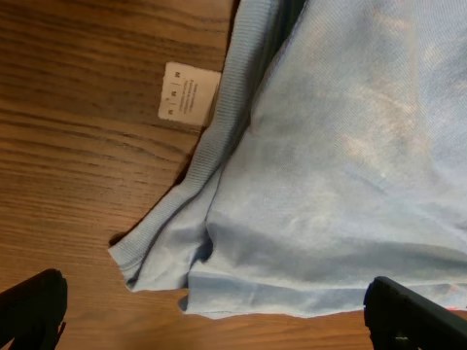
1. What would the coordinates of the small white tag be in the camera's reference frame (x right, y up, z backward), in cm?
[-1.2, 4.1, -14.0]
